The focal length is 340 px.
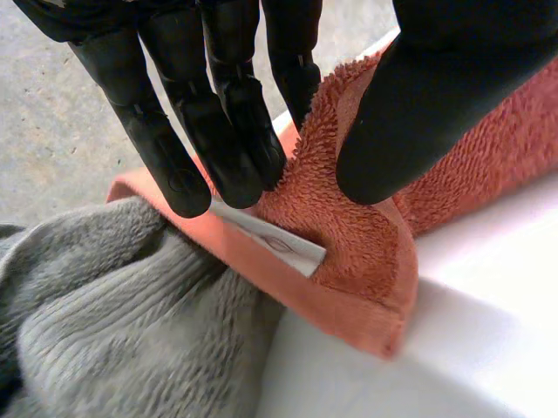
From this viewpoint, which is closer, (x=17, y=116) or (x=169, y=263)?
(x=169, y=263)

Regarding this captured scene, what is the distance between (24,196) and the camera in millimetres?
507

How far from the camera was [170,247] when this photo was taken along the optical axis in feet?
0.53

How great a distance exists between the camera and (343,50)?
748 millimetres

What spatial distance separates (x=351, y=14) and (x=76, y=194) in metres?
0.67

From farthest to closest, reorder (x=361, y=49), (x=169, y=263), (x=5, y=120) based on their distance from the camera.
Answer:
(x=361, y=49) > (x=5, y=120) > (x=169, y=263)

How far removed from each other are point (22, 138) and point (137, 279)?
49.7 cm

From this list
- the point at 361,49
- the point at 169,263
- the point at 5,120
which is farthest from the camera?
the point at 361,49

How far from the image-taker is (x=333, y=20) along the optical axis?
2.390ft

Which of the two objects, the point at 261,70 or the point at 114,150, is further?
the point at 261,70

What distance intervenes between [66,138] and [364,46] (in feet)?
2.09

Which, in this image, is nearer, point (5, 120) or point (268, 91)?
point (5, 120)

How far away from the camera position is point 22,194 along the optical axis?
0.51 metres

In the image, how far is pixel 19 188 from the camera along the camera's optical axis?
0.50 meters

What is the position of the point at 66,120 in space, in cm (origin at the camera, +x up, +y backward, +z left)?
(14.1, -52.1, 32.7)

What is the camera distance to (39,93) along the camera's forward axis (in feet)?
1.65

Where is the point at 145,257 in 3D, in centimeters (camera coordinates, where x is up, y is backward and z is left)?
(-2.1, -15.6, 6.2)

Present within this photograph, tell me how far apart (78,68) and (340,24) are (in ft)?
1.73

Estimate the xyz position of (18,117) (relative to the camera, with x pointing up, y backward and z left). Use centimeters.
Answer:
(13.7, -49.3, 38.0)

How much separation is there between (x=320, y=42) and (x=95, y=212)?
68.6cm

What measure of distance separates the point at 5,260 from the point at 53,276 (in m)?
0.02

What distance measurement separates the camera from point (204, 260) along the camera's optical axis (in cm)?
16.0

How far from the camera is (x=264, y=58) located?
0.66 meters
